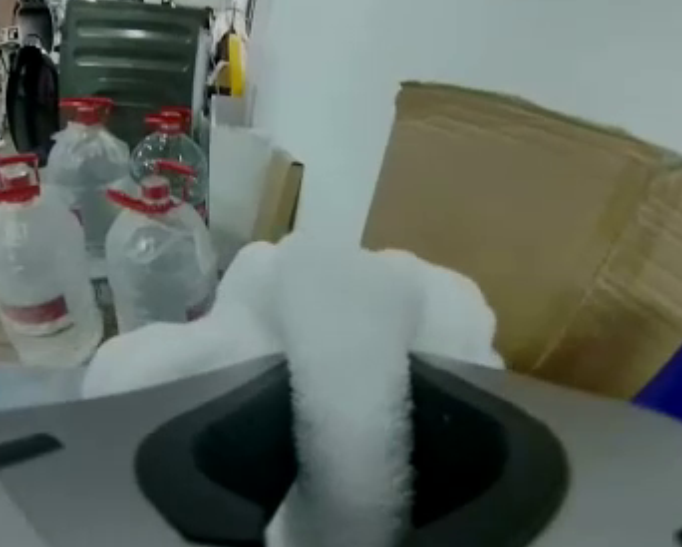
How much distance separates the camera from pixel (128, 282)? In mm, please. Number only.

600

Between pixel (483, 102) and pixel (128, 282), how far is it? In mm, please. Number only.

730

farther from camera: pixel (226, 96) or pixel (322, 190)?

pixel (226, 96)

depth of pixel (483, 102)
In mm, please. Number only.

218

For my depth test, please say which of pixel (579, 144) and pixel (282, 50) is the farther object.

pixel (282, 50)

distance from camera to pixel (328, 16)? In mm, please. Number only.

511

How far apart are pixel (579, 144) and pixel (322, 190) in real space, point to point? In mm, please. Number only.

501

